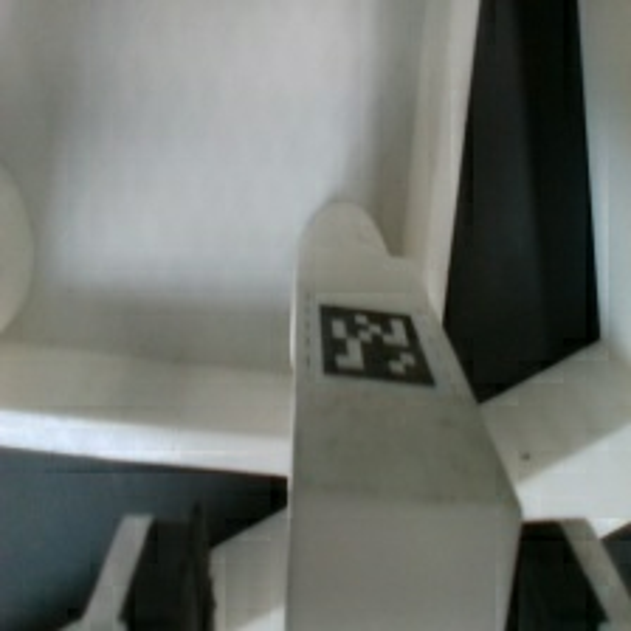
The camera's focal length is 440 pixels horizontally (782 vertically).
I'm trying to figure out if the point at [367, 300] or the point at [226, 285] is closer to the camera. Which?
the point at [367, 300]
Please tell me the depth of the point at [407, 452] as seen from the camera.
6.6 centimetres
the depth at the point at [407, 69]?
13.9 centimetres
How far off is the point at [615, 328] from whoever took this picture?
15.1 centimetres
